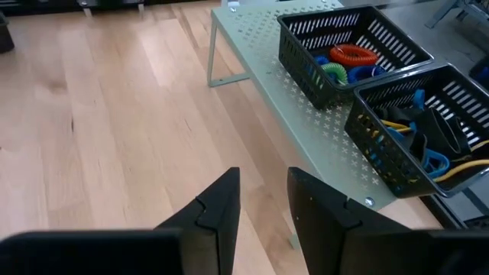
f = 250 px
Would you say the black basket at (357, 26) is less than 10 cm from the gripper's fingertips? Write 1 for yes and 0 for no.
0
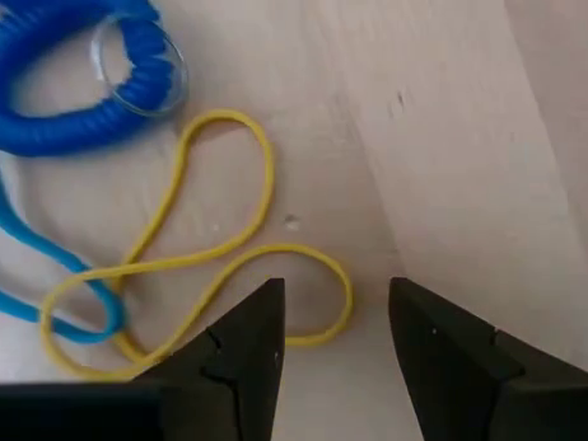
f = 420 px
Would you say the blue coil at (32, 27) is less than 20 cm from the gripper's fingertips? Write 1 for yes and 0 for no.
1
